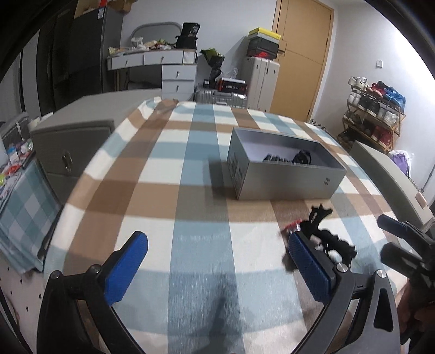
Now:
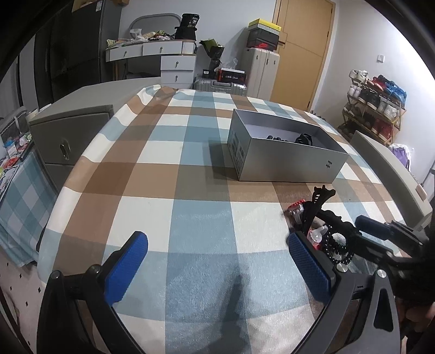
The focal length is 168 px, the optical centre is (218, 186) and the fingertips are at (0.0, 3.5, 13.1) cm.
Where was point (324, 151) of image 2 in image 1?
[322, 170]
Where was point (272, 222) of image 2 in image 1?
[269, 241]
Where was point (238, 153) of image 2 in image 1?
[237, 173]
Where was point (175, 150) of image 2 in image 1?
[175, 169]
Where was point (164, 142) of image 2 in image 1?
[165, 159]
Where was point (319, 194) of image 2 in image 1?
[316, 212]
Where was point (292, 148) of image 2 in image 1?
[290, 169]
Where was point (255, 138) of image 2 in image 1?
[253, 161]
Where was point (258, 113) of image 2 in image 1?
[257, 131]
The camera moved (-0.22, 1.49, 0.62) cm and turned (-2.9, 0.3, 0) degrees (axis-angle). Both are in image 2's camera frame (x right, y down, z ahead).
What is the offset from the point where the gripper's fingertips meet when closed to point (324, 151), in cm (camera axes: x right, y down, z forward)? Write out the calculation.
Same point in image 1: (322, 170)
Lens distortion: too large to triangulate
Depth by eye ≈ 19.7 cm
Right of the camera ≈ 14.8 cm
Down from the camera ≈ -4.8 cm
From the fingertips = (right, down, depth) - fingertips = (14.8, -4.8, 19.7) - (0.0, 3.5, 13.1) = (14.8, -8.3, 6.6) cm
Between the fingers? no
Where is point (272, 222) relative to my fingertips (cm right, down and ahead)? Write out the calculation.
Same point in image 1: (269, 241)
Lens distortion: too large to triangulate
Depth by eye ≈ 17.8 cm
Right of the camera ≈ 6.1 cm
Down from the camera ≈ 4.0 cm
From the fingertips = (right, down, depth) - fingertips = (6.1, 4.0, 17.8) - (0.0, 3.5, 13.1) = (6.1, 0.5, 4.7) cm
Between the fingers? no
